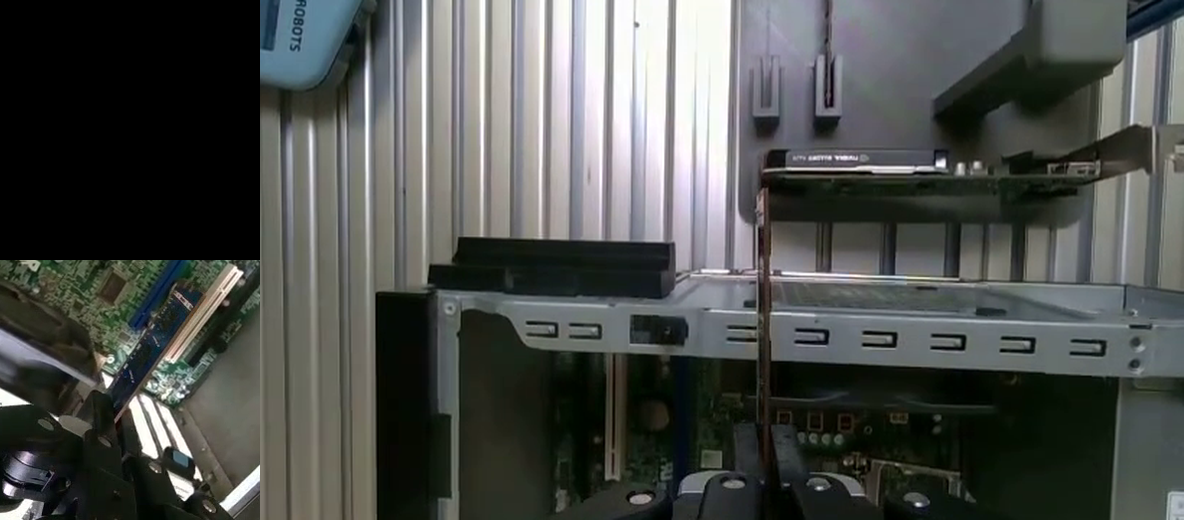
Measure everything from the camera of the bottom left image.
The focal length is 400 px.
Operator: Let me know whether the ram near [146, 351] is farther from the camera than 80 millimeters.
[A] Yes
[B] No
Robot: A
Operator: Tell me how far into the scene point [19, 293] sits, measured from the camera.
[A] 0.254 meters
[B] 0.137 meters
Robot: A
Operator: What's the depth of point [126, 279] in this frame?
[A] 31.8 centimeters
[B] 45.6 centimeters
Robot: A
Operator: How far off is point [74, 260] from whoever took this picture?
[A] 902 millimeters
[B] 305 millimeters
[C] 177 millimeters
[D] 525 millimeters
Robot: B
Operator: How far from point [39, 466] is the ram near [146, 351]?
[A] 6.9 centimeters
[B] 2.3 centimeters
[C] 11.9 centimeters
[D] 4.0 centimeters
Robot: A
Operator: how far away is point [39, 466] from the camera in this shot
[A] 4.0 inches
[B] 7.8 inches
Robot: A
